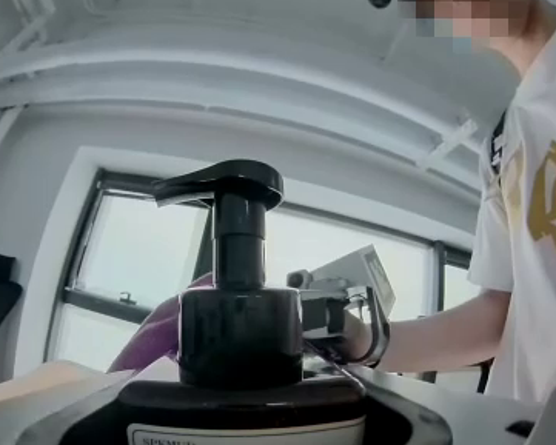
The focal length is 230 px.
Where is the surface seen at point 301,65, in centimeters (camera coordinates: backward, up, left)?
(-89.1, 64.1, -11.2)

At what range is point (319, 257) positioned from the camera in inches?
59.32

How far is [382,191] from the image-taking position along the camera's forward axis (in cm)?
139.0

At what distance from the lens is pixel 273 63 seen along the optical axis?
2.885ft

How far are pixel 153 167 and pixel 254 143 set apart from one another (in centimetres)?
62.9

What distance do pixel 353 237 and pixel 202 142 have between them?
3.754ft

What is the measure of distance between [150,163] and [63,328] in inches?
46.10

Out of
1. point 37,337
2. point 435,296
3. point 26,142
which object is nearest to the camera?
point 37,337

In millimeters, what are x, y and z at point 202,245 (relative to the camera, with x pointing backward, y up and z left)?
(-1286, -129, 432)

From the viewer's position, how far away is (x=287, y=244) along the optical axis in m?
1.487

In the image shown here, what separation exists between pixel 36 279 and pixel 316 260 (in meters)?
1.664

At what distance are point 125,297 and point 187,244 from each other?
505 mm

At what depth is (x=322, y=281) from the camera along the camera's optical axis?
0.222 meters

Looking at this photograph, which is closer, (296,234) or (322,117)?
(322,117)

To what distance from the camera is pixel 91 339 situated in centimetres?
98.8

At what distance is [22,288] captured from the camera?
72.1 cm

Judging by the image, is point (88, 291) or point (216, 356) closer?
point (216, 356)

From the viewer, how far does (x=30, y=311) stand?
74.1 centimetres

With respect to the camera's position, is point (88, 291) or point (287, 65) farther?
point (88, 291)

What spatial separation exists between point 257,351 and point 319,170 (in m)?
1.319

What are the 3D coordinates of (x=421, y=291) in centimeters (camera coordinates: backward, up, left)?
(-162.2, -48.7, -109.4)

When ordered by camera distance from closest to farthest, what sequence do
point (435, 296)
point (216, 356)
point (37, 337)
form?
1. point (216, 356)
2. point (37, 337)
3. point (435, 296)

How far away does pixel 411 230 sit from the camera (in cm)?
163.4
